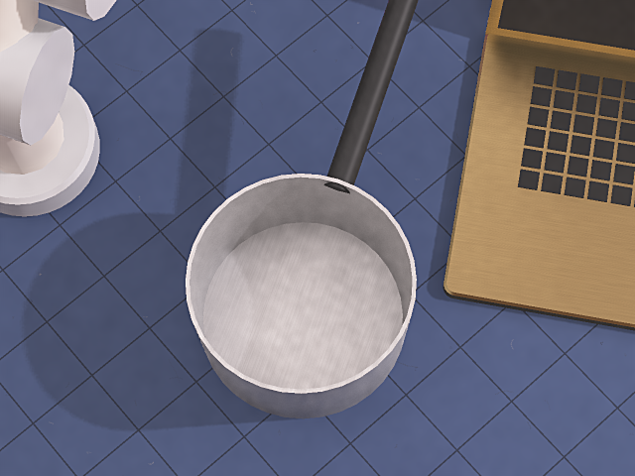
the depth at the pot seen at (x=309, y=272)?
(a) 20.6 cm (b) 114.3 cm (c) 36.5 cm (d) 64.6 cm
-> b
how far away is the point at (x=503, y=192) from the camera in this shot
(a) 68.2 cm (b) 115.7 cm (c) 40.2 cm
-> b
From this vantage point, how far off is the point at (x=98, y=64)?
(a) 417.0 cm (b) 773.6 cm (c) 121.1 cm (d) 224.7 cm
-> c
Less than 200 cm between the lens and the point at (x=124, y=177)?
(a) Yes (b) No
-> a
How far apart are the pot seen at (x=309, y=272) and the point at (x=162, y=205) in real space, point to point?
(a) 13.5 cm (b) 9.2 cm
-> a
